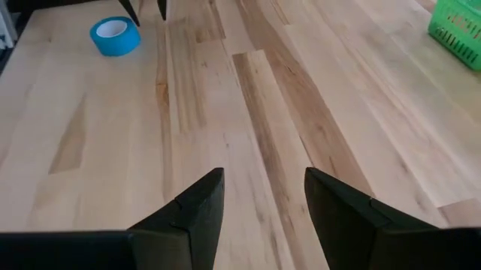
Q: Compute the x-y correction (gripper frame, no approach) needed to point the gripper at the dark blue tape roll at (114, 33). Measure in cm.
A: You'd move 20.4 cm to the left and 7.2 cm up.
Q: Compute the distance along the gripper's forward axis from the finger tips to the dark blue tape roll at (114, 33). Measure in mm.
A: 289 mm.
